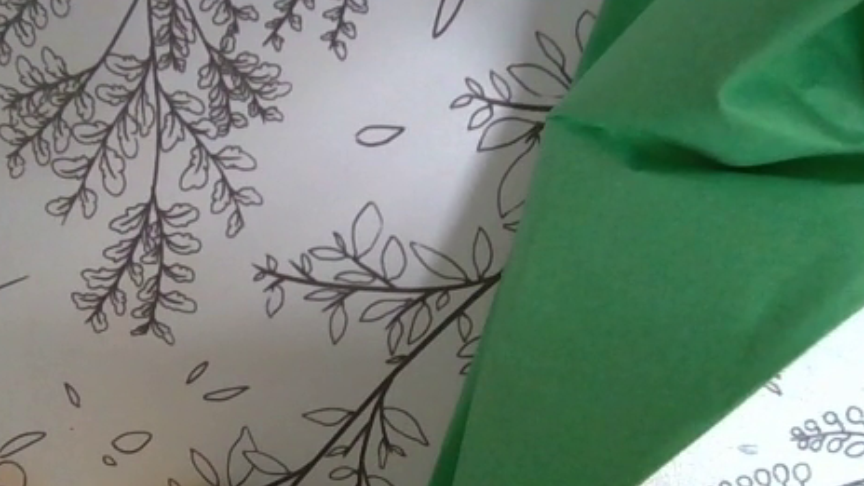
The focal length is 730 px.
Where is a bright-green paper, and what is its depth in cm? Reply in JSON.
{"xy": [721, 207], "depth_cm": 7.4}
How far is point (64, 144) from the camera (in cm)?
9.0
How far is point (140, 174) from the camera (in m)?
0.090
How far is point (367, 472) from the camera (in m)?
0.093
